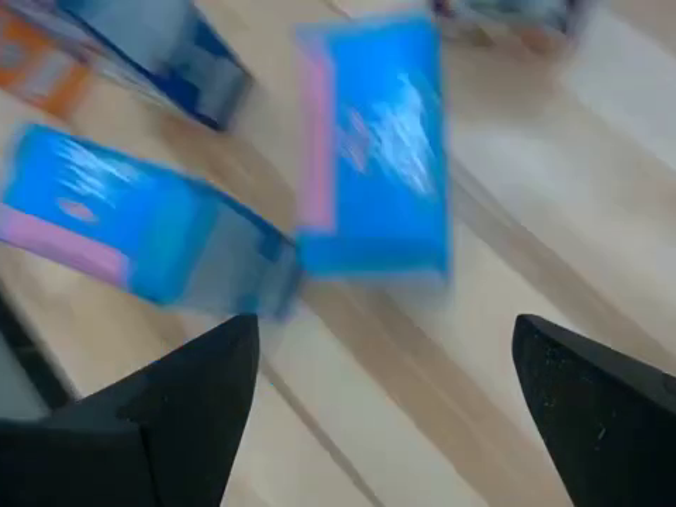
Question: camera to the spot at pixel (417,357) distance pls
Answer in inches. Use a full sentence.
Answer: The estimated depth of the spot at pixel (417,357) from the camera is 8.4 in.

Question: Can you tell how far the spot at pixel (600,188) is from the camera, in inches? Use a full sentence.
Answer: The spot at pixel (600,188) lies at roughly 8.3 in from the camera.

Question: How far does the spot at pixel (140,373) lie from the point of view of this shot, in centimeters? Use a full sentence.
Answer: The z-distance from the camera to the spot at pixel (140,373) is 7.2 cm.

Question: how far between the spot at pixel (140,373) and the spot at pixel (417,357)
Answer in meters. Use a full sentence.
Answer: The spot at pixel (140,373) and the spot at pixel (417,357) sit about 0.161 m from each other.

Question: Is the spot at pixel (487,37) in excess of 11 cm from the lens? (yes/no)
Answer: Yes

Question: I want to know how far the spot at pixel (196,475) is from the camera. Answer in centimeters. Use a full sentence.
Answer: In camera coordinates, the spot at pixel (196,475) has a depth of 7.2 cm.

